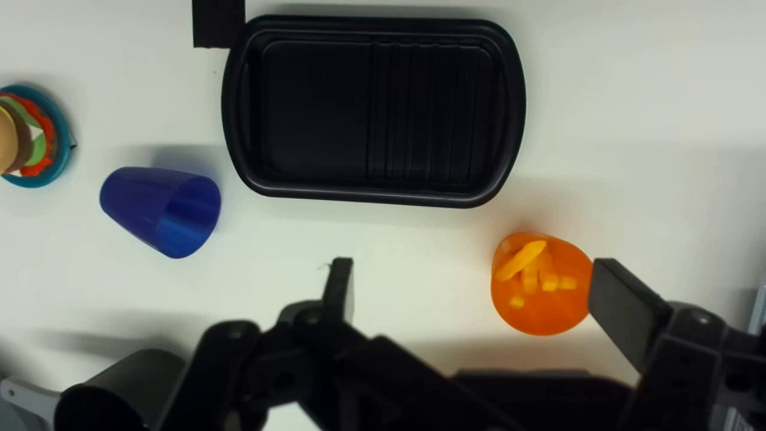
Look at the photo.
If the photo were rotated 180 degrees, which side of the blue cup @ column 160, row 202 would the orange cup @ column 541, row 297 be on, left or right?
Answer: left
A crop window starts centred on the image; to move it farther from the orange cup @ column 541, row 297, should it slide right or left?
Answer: left
